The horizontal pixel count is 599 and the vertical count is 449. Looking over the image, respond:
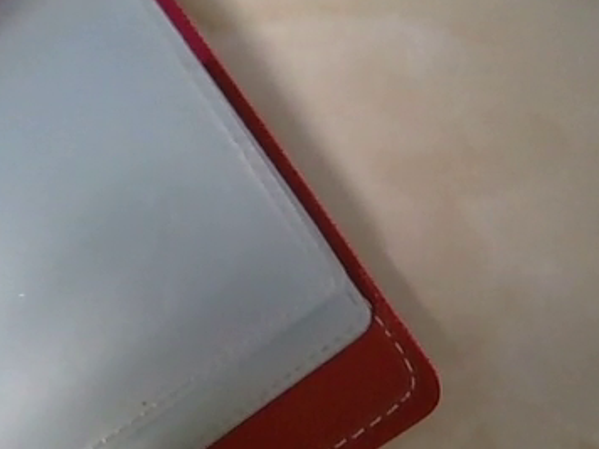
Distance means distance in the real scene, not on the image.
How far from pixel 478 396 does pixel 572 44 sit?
5.2cm

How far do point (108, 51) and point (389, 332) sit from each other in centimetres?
5.7

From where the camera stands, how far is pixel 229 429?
3.70 inches

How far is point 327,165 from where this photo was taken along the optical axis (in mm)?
99

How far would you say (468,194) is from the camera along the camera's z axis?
10.0cm

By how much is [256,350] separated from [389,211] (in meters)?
0.03

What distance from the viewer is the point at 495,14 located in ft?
0.33

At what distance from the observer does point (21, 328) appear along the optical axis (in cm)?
8.9

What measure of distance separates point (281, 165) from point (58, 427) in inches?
1.97

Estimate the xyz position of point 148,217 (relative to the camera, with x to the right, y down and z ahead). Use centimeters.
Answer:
(-2.1, -0.1, 9.3)

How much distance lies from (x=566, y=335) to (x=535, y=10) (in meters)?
0.05

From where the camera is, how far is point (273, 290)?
0.310ft

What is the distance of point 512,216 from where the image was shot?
0.330ft

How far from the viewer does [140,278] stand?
9.2 centimetres

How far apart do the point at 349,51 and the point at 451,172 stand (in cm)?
2.3

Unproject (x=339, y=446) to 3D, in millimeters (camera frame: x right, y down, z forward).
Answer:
(6, 33, 97)

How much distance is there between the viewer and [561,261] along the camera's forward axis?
0.10m

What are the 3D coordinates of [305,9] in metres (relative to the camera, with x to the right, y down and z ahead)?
(0.000, -0.030, 0.099)
